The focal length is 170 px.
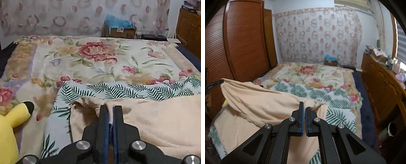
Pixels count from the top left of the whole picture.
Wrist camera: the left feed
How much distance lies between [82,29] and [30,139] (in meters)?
1.69

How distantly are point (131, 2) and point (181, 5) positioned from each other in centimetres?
76.2

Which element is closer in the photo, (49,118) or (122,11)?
(49,118)

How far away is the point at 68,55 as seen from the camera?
1137 mm

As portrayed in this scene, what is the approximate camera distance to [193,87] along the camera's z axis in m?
0.78

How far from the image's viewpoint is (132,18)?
2014 mm

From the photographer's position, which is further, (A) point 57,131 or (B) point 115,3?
(B) point 115,3

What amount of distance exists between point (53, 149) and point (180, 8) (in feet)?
7.83

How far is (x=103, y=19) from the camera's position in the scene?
6.527 feet

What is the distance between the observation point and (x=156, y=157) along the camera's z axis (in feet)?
0.23

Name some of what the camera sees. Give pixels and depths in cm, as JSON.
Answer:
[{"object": "floral bedspread", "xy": [96, 58], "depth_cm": 113.0}]

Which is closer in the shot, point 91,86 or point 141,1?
point 91,86

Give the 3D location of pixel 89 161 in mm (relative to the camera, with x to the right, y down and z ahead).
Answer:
(-6, 37, 75)

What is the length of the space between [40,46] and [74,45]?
253mm

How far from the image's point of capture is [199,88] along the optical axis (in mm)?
776

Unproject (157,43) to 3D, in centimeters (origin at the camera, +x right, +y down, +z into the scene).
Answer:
(50.2, -33.3, 145.6)

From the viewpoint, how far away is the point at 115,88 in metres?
0.83

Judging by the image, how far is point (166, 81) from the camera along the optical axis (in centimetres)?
93.9
